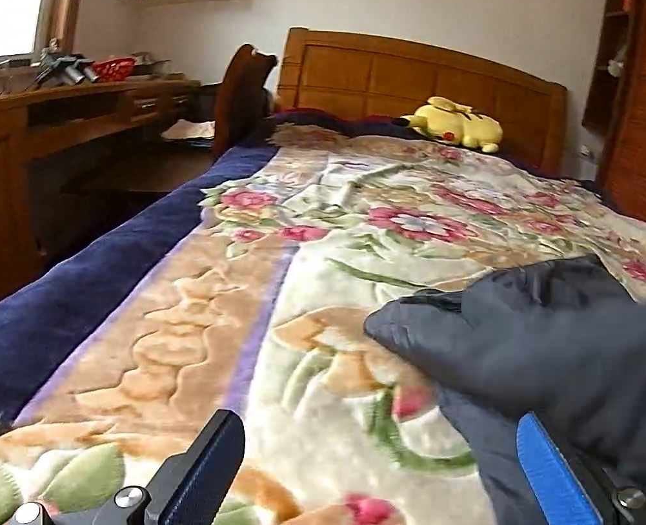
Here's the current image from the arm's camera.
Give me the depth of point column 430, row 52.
169.8 cm
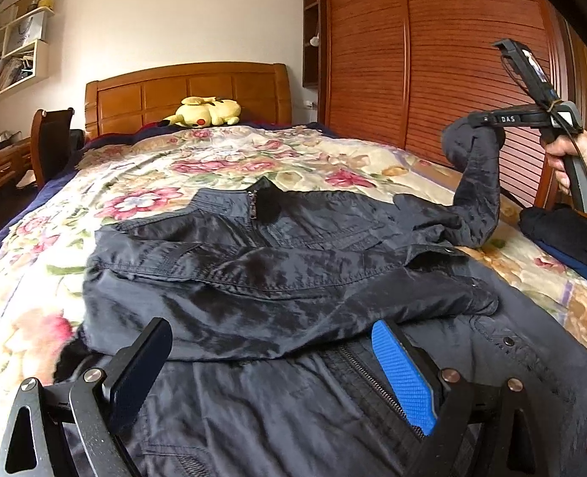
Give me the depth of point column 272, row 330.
22.2 cm
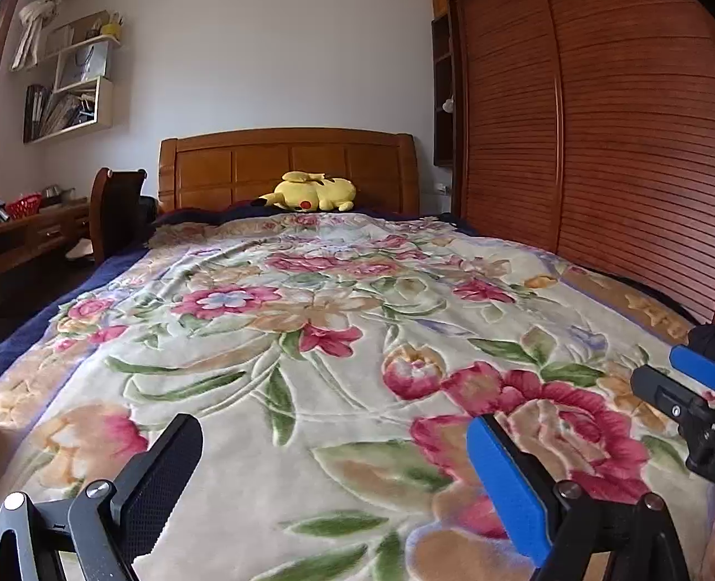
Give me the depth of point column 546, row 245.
117.3 cm
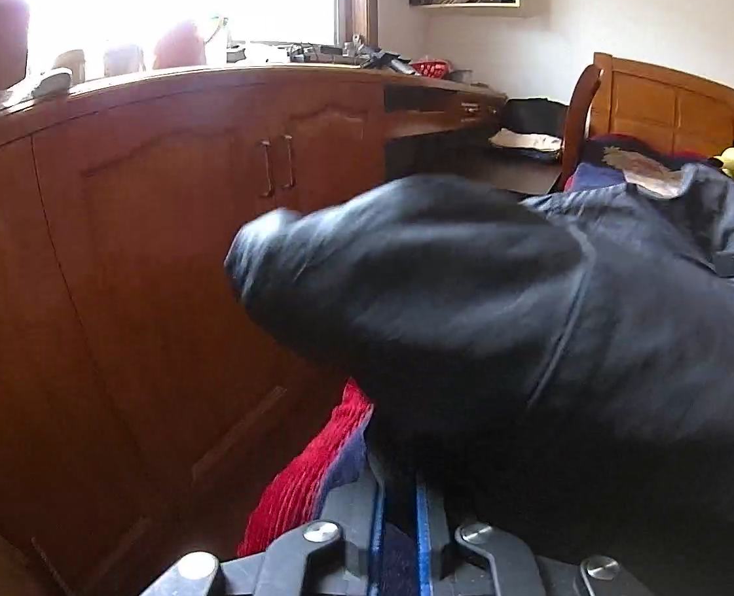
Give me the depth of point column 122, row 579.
49.9 cm
